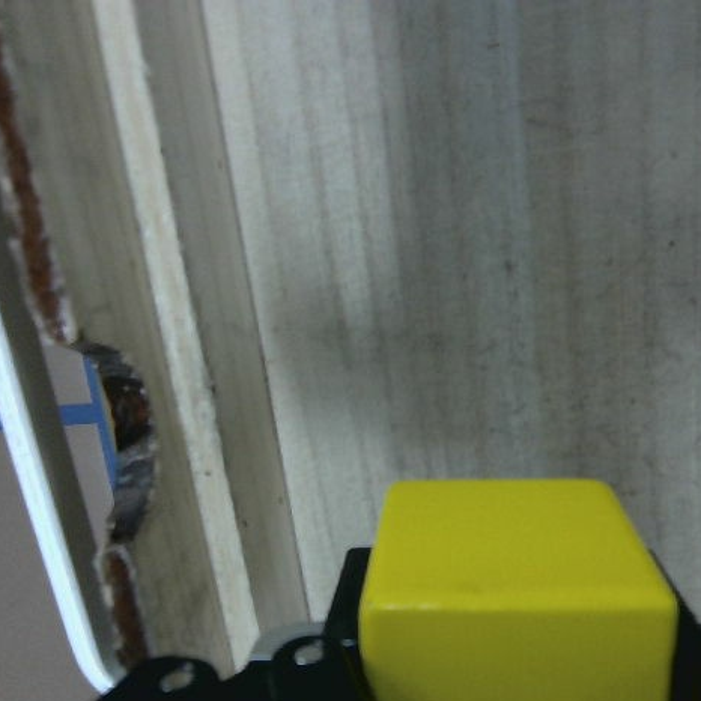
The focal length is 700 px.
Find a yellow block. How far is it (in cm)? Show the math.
Position in the image: (519, 602)
Edge pixels: (361, 600), (676, 600)
Apparent span = 676 − 361 = 315 px
Physical span ≈ 5.0 cm
Depth = focal length × physical span / apparent span = 700 × 5.0 / 315 = 11.1 cm
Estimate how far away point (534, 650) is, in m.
0.11
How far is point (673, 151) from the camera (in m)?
0.17
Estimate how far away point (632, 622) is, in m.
0.11
